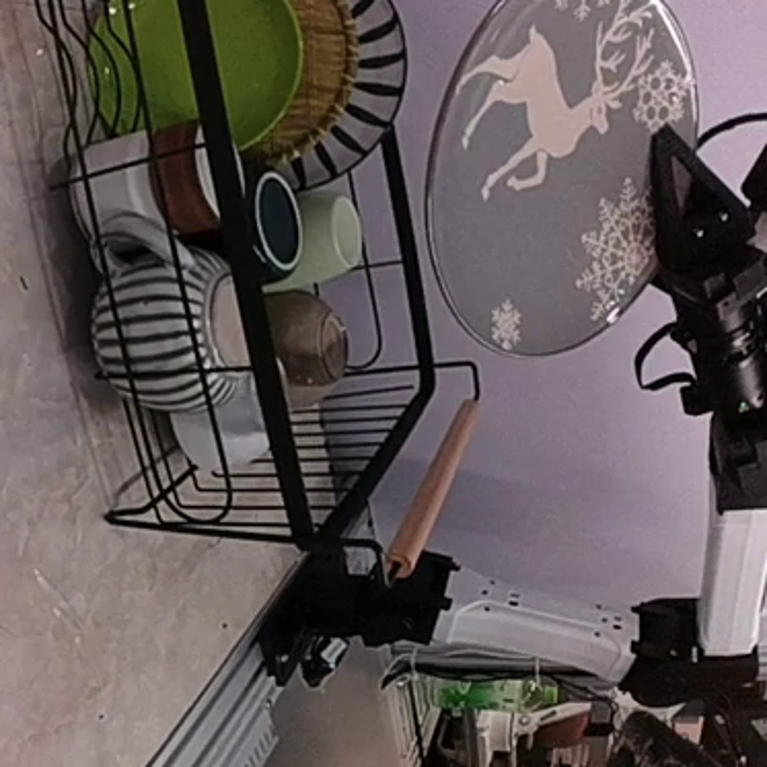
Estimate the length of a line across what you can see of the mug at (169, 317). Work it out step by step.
Physical size: about 10.4 cm
Opposite edges: (169, 235), (169, 412)
Apparent size = 412 - 235 = 177 px
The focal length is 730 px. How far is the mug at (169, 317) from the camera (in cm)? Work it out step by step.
Depth = focal length * physical size / apparent size = 730 * 10.4 / 177 = 42.9 cm
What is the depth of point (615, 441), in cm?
75.2
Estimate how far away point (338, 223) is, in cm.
54.0
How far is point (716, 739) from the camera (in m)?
0.768
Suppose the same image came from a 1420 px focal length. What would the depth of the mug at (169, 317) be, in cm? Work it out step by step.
Depth = focal length * physical size / apparent size = 1420 * 10.4 / 177 = 83.4 cm
